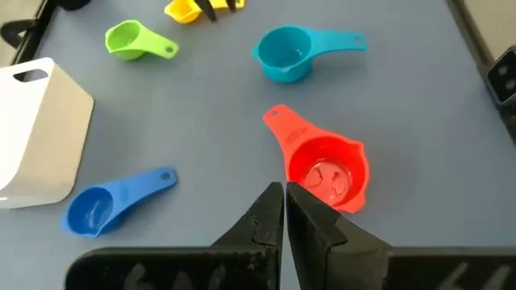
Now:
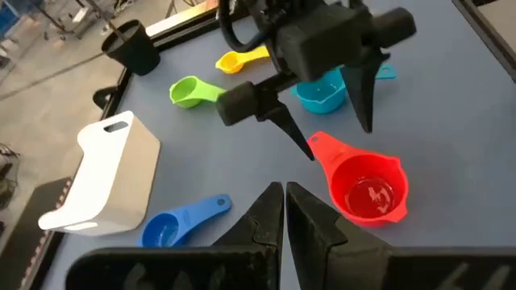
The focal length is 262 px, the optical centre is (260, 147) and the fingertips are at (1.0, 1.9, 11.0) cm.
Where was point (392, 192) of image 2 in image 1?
[351, 178]
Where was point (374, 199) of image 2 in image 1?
[331, 183]
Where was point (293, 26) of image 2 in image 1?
out of view
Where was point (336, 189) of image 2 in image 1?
[293, 170]
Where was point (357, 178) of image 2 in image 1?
[316, 159]
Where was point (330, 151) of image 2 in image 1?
[290, 128]
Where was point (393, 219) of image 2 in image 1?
[351, 210]
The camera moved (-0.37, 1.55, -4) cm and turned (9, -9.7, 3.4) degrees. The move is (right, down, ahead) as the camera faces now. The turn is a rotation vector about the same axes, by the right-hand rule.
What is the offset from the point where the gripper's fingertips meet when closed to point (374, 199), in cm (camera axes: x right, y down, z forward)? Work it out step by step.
Match in image 1: (331, 183)
Lens distortion: small
With the camera's turn undone = (331, 183) rotated by (-9, 9.7, -3.4) degrees = (389, 224)
Parallax in y = 224 − 199 = 25 px
Pixels from centre = 224 − 147 = 77 px
Depth = (focal length × move down − pixels from centre × move ahead) ÷ parallax = (262 × 1.55 − 77 × (-4)) ÷ 25 = (406.1 − (-308)) ÷ 25 = 714.1 ÷ 25 = 28.6 cm
Right of the camera ≈ 12.6 cm
Down from the camera ≈ 5.7 cm
From the fingertips = (right, down, depth) − fingertips = (12.6, 5.7, 28.6) − (1.0, 1.9, 11.0) = (11.6, 3.8, 17.6) cm
Is that point where the fingertips would close? no
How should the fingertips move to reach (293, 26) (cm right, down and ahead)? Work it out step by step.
Match in image 1: out of view, so can't triangulate
Depth by eye ≈ 18.3 cm
Right of the camera = (x − centre x) × depth ÷ focal length = (293 − 260) × 18.3 ÷ 262 = 2.3 cm
Down from the camera = (y − centre y) × depth ÷ focal length = (26 − 147) × 18.3 ÷ 262 = -8.5 cm
From the fingertips = (right, down, depth) − fingertips = (2.3, -8.5, 18.3) − (1.0, 1.9, 11.0) = (1.3, -10.4, 7.3) cm
Is that point where the fingertips would close? no
